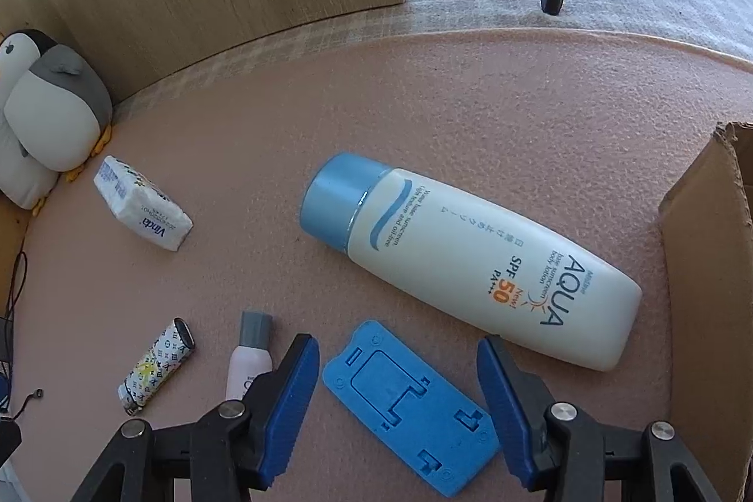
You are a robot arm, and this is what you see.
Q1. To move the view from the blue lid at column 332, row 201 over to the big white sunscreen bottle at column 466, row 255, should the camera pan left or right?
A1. Right.

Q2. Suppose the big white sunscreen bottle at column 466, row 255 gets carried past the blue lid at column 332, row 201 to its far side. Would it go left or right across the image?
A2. Left.

